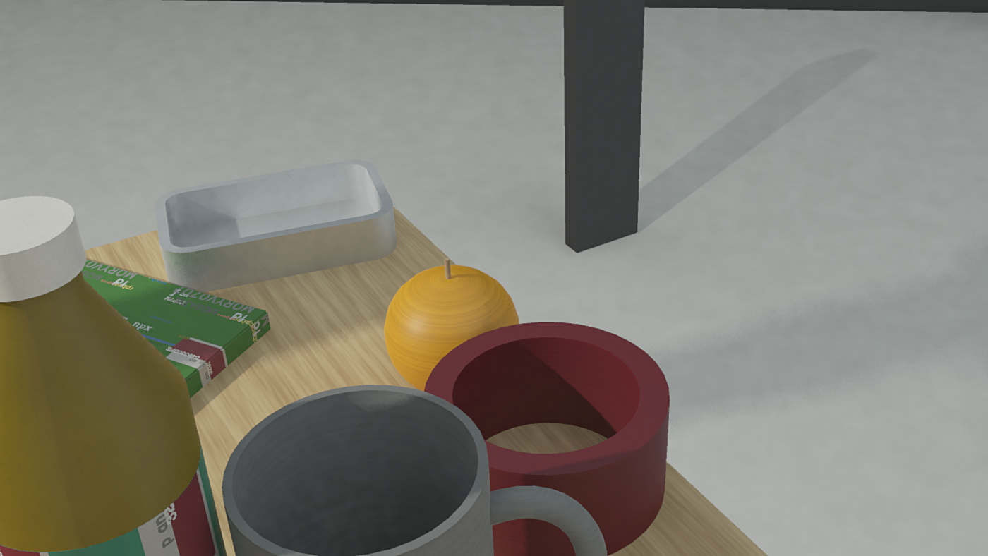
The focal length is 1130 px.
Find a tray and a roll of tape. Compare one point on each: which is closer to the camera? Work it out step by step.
Tray: at (273, 213), depth ~ 68.7 cm
Roll of tape: at (571, 394), depth ~ 50.3 cm
Depths: 50.3 < 68.7
Closer: roll of tape
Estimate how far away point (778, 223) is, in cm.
225.0
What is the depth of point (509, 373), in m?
0.495
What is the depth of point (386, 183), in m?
2.466
